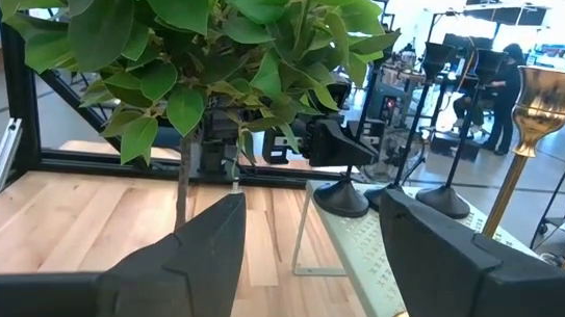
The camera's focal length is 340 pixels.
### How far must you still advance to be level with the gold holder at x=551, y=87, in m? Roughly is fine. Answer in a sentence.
The forward offset of the gold holder at x=551, y=87 from the gripper's fingertips along the gripper's axis is 0.07 metres.

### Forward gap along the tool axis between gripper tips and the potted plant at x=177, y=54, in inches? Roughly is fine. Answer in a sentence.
To be level with the potted plant at x=177, y=54, the gripper must still advance 4 inches.

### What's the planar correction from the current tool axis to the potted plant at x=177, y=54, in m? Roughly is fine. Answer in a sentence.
Aligning the claw with the potted plant at x=177, y=54 in the gripper's frame takes 0.07 metres to the left and 0.04 metres up.

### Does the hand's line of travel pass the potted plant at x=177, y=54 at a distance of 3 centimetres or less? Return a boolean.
false

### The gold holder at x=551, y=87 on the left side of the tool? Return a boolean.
false

